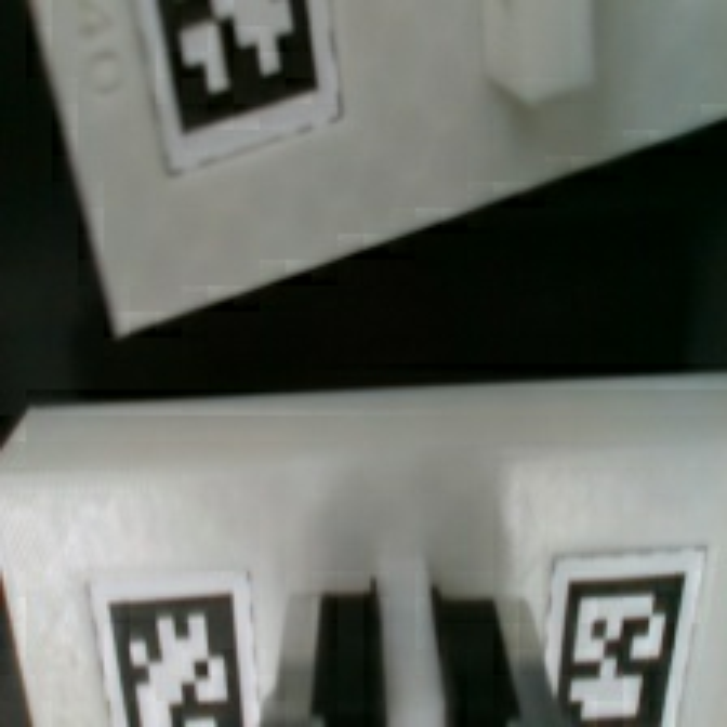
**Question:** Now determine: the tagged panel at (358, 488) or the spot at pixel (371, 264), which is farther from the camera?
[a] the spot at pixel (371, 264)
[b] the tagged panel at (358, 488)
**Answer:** a

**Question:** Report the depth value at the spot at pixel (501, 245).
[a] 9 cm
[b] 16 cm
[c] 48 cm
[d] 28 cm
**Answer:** a

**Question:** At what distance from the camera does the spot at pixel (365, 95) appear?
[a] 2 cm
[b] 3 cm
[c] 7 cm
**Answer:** c

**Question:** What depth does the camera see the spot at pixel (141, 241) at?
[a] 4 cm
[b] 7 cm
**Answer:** b

